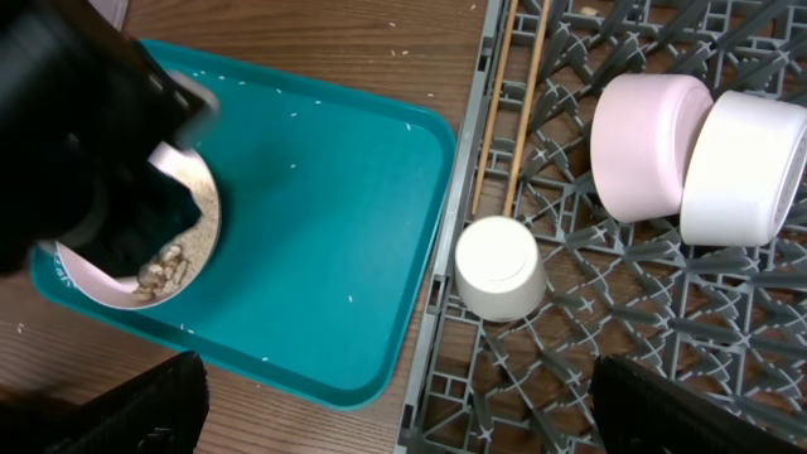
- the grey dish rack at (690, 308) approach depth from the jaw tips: 0.23 metres.
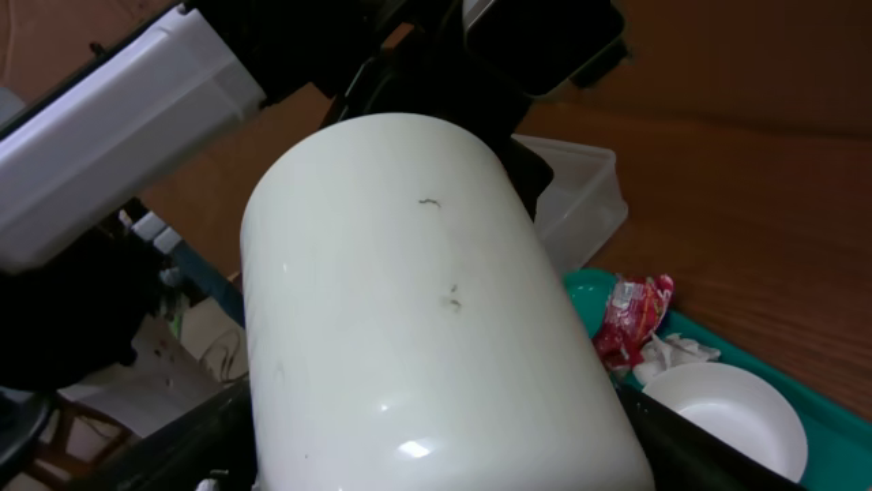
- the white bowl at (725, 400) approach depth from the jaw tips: 0.21 metres.
